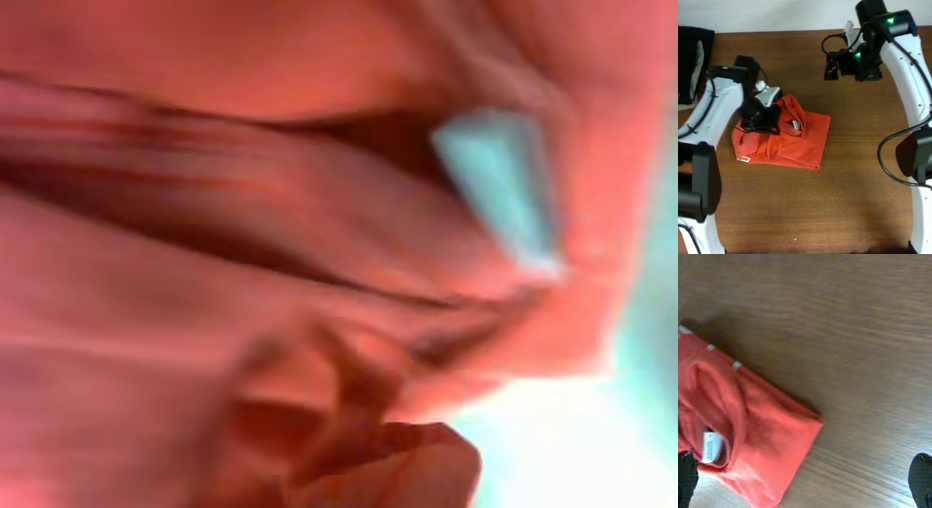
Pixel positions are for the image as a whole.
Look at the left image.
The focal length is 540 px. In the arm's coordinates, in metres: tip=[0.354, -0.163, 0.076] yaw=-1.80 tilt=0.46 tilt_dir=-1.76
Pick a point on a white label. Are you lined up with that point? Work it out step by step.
White label: pixel (501, 182)
Spot straight below the gripper: (288, 303)
Gap right in the picture ≈ 0.067 m
Gap up in the picture ≈ 0.034 m
Picture right, in the arm's axes = (cos(yaw), sin(yaw)) = (cos(-1.80), sin(-1.80)) = (-0.227, -0.974)
Picture up, in the arm's axes = (-sin(yaw), cos(yaw)) = (0.974, -0.227)
Move = gap right * picture right + gap up * picture up = 0.067 * (-0.227, -0.974) + 0.034 * (0.974, -0.227) = (0.018, -0.073) m
New position = tip + move = (0.354, -0.163) + (0.018, -0.073) = (0.372, -0.236) m
Distance to move = sqrt(0.018^2 + (-0.073)^2) = 0.075 m
Lined up (within 0.02 m)? 0.075 >= 0.02, so no
